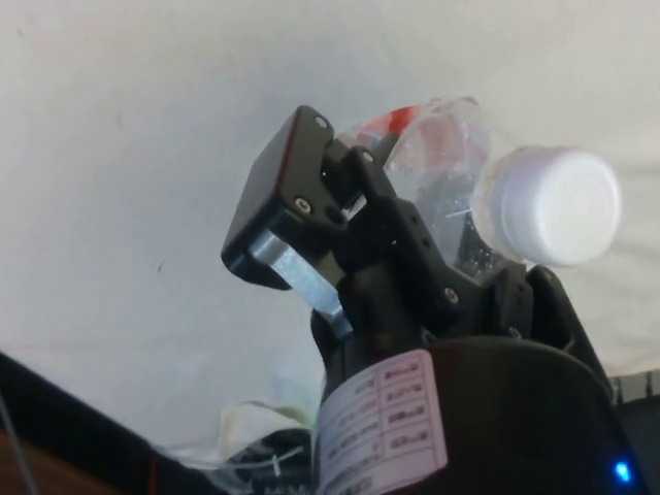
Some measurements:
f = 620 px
Q: What's the 3D distance the spot at <292, 28> to the spot at <515, 34>? I need it in centimeters. No need to be exact.
A: Close to 15 cm.
Q: What's the depth of the spot at <496, 26> in this frame? I need it in centimeters. No need to be exact.
A: The depth is 43 cm.
Q: How distant is the spot at <128, 396> from the spot at <85, 475>? I need it in centimeters. No need to be exact.
A: My estimate is 35 cm.
Q: Depth reading at the spot at <128, 396>? I need it in centimeters. No need to be exact.
A: 78 cm, roughly.
